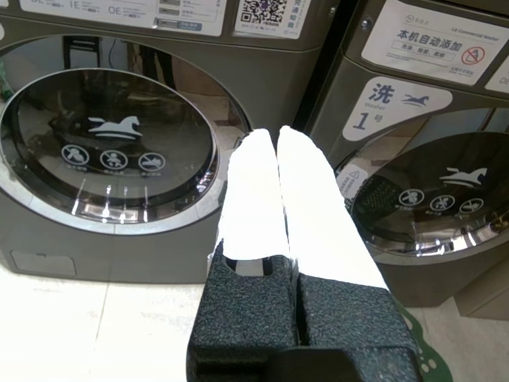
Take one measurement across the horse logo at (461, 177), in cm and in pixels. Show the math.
Real size: about 9.0 cm
Edge pixels: (440, 177), (482, 177)
Apparent size = 482 - 440 = 42 px
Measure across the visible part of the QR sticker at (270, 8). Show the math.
Real size: about 9.6 cm
Edge pixels: (241, 3), (305, 14)
Apparent size = sqrt((305 - 241)^2 + (14 - 3)^2) = 65 px
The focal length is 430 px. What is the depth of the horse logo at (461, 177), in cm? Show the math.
Depth = focal length * real size / apparent size = 430 * 9.0 / 42 = 92.1 cm
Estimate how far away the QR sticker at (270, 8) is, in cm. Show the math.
Depth = focal length * real size / apparent size = 430 * 9.6 / 65 = 63.5 cm
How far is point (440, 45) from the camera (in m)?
0.642
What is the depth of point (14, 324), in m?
1.132
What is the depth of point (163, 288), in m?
1.277
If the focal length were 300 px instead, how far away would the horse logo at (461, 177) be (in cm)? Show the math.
Depth = focal length * real size / apparent size = 300 * 9.0 / 42 = 64.3 cm
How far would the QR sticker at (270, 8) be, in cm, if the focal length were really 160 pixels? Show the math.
Depth = focal length * real size / apparent size = 160 * 9.6 / 65 = 23.6 cm
